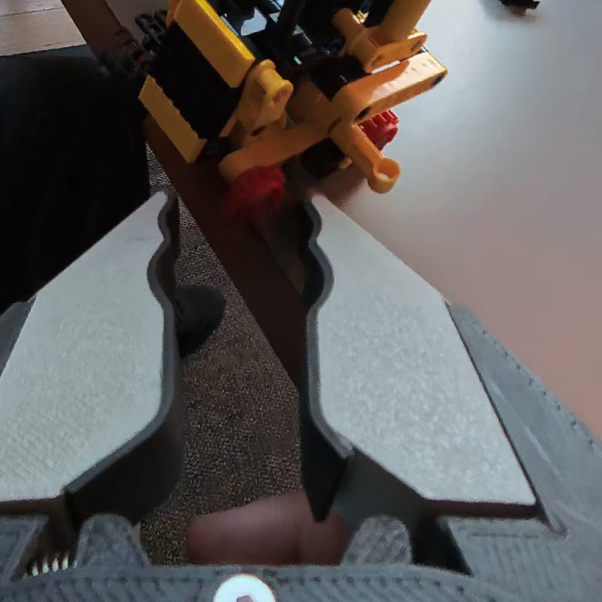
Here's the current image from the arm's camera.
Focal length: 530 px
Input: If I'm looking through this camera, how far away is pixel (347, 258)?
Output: 10.8 centimetres
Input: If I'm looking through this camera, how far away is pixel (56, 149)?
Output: 35.0 centimetres
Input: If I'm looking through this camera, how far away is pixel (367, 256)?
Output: 10.9 centimetres
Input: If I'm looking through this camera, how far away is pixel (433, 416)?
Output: 7.8 centimetres
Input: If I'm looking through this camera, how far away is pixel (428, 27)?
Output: 22.1 centimetres
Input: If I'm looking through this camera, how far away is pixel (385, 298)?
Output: 9.9 centimetres
